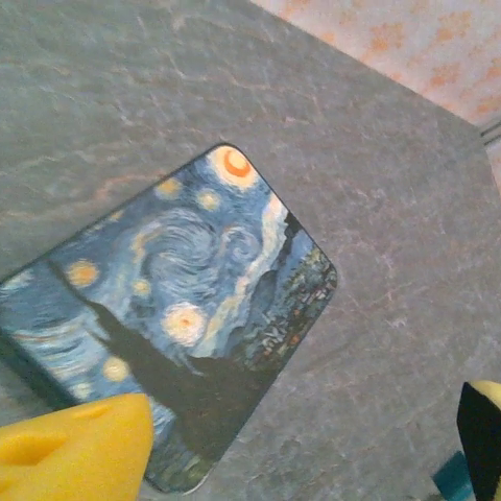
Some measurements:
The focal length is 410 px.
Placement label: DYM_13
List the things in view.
In view are a flat case with a painted design, a grey stone-patterned surface, yellow gripper parts, a small teal item and a pale area with an orange pattern.
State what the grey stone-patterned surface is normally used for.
It is normally used as a flat surface to put things on.
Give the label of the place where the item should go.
The item should go to the place labelled DYM_13.
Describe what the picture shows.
A flat case with rounded corners and a swirling starry night painting on it lies on a grey stone-patterned surface, with yellow gripper fingers at the edges of the view.
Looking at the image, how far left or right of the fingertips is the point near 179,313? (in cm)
Left by 6.5 cm.
